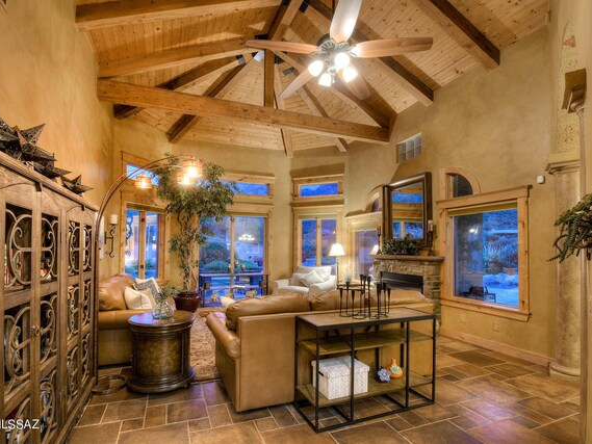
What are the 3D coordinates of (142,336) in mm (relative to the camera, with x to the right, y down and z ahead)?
(-1510, 1121, 3189)

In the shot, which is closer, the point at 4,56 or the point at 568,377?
the point at 4,56

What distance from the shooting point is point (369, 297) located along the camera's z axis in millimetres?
3065

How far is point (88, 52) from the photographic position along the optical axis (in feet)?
14.4

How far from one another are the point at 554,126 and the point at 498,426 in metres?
3.40

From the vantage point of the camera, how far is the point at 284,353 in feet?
9.79

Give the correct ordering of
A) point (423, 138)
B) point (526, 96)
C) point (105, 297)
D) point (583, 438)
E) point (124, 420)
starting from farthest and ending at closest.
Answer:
point (423, 138)
point (526, 96)
point (105, 297)
point (124, 420)
point (583, 438)

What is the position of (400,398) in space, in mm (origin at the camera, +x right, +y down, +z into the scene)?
(999, 1709, 3248)

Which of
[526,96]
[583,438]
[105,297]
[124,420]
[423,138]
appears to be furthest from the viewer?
[423,138]

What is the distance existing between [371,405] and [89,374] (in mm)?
2662

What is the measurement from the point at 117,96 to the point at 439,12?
476cm

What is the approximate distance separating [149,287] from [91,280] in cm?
199

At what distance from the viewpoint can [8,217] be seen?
170 centimetres

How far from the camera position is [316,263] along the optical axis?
351 inches

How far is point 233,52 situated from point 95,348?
4.85 m

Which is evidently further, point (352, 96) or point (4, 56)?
point (352, 96)

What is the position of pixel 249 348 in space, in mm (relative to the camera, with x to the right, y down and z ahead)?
(-409, 1100, 2861)

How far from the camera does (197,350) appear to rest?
14.9 ft

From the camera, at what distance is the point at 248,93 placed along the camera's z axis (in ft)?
24.5

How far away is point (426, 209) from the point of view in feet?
19.8

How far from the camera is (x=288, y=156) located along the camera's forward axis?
9.05m

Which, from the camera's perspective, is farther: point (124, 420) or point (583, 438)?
point (124, 420)

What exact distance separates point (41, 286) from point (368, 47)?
360 centimetres
